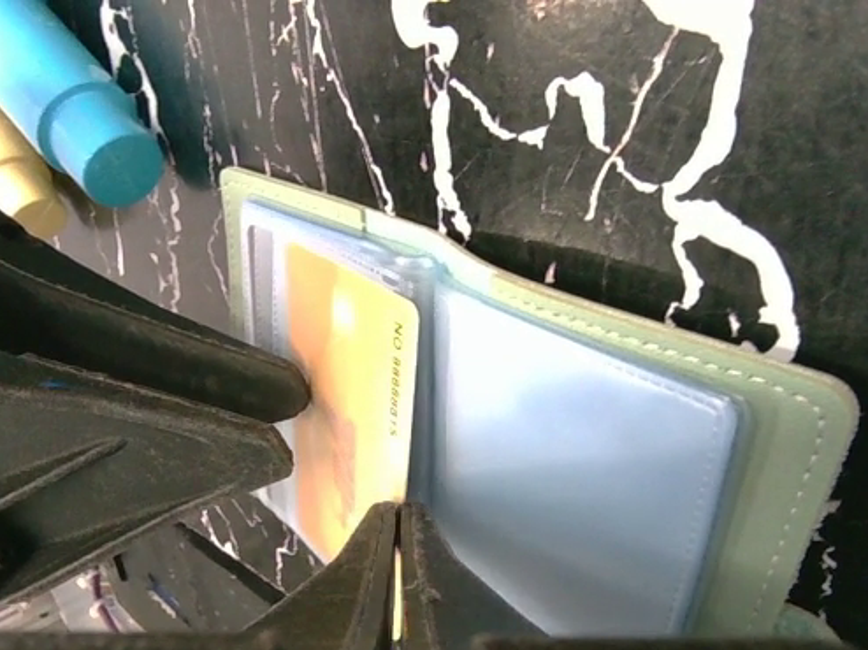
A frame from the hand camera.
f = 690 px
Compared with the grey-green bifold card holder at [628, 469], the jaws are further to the left in the image.
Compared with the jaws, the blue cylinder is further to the left in the image.
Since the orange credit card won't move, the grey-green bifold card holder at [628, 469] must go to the left in the image to meet it.
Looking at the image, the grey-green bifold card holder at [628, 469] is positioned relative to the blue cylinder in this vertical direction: down.
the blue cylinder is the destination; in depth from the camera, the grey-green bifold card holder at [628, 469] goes farther
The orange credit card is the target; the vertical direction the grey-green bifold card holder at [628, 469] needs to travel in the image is up.
